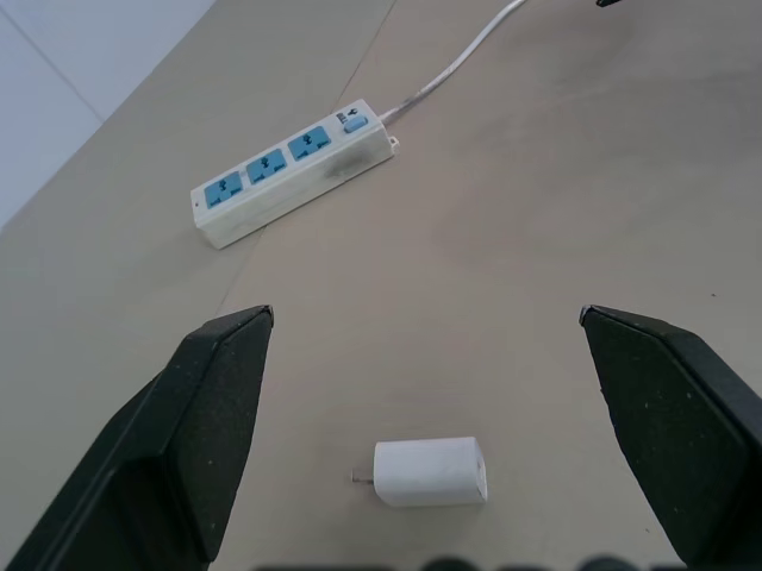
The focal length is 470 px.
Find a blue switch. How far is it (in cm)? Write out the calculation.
Position in the image: (226, 187)
Endpoints: (206, 198), (241, 180)
Size in the image = sqrt((241 - 206)**2 + (198 - 180)**2) = 39 px
True size ~ 3.2 cm
Distance from the camera = focal length * true size / size in the image = 470 * 3.2 / 39 = 38.6 cm
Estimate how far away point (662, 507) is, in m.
0.075
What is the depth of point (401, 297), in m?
0.291
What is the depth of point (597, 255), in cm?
26.2
